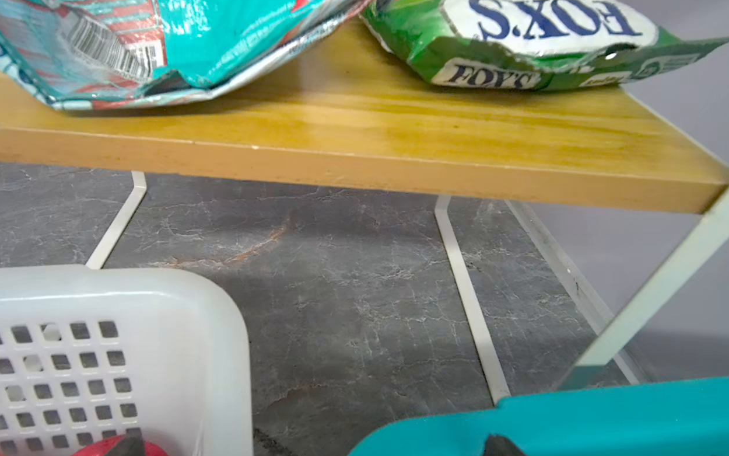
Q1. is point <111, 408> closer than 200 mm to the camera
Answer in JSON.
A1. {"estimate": true}

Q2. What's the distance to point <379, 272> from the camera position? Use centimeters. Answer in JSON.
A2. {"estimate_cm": 31.3}

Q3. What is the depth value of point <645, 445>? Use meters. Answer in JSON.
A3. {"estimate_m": 0.132}

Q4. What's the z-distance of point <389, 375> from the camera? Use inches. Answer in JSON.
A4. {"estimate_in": 9.8}

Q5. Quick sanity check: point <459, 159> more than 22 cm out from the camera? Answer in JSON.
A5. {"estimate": false}

